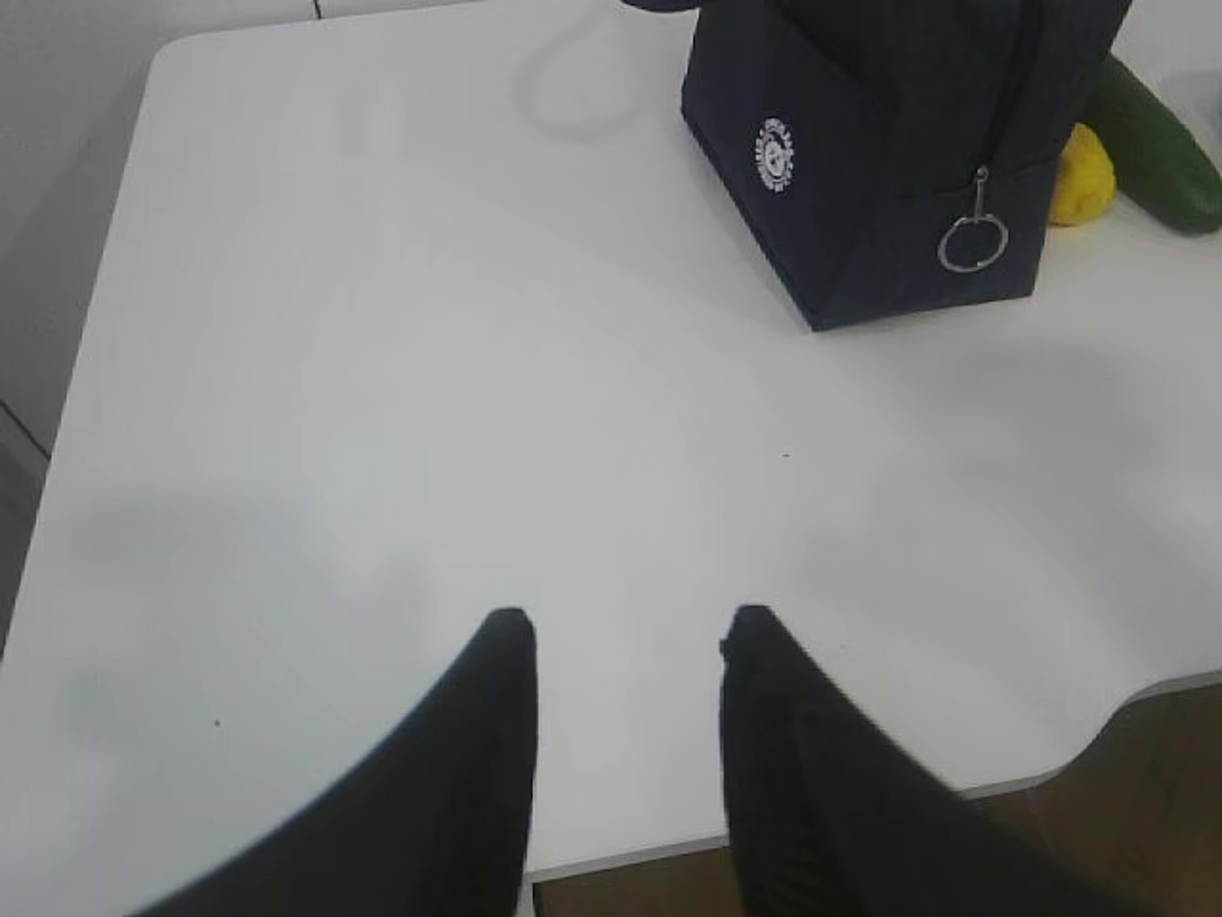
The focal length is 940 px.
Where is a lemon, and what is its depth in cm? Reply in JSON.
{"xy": [1083, 195], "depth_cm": 43.9}
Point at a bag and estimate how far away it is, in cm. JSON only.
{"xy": [884, 138], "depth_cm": 35.4}
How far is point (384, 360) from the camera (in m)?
0.414
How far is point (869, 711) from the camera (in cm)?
31.1
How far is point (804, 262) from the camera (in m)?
0.414
